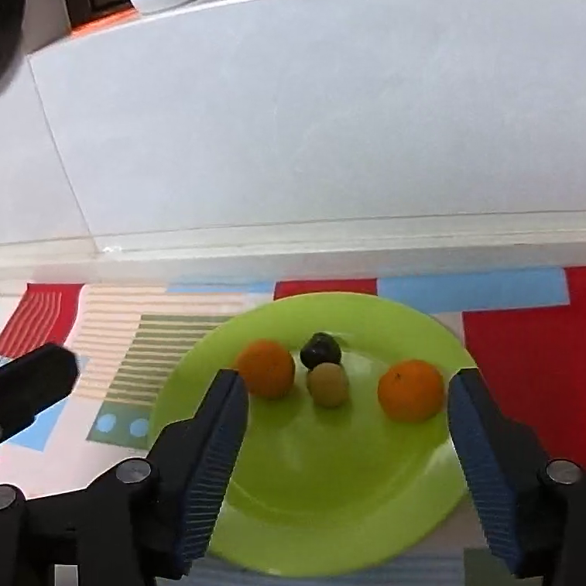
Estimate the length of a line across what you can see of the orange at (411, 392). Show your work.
Real span ~ 3.8 cm
Edge pixels: (411, 360), (411, 422)
Span in pixels = 422 - 360 = 62 px
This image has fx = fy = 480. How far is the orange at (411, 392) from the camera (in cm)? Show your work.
Depth = focal length * real span / span in pixels = 480 * 3.8 / 62 = 29.4 cm
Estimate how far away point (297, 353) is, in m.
0.342
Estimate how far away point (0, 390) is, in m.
0.098
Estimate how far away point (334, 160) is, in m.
0.355
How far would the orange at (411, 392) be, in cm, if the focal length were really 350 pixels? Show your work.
Depth = focal length * real span / span in pixels = 350 * 3.8 / 62 = 21.5 cm
